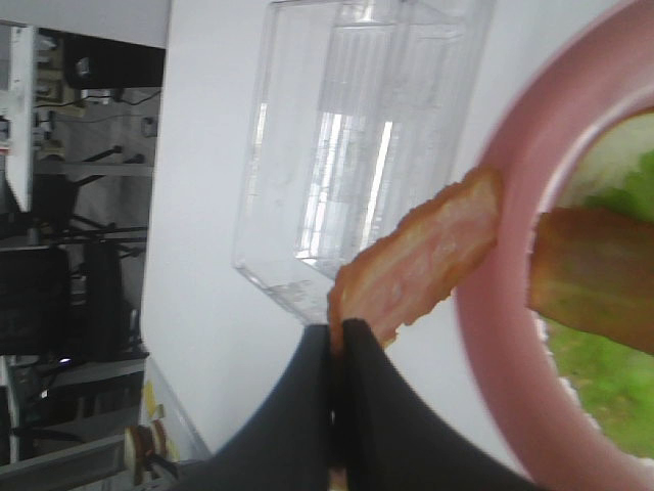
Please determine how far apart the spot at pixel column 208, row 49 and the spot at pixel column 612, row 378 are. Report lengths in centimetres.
Somewhere around 47.5 centimetres.

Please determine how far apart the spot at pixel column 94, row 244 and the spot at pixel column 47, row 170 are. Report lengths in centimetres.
Somewhere around 75.9 centimetres.

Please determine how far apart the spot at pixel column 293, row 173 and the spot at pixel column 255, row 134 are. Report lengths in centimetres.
Somewhere around 4.3 centimetres.

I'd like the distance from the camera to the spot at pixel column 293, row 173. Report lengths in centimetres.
Its depth is about 38.6 centimetres.

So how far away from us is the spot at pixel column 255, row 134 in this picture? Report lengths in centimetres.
Around 36.1 centimetres.

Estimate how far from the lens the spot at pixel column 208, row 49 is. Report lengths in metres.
The depth is 0.529 metres.

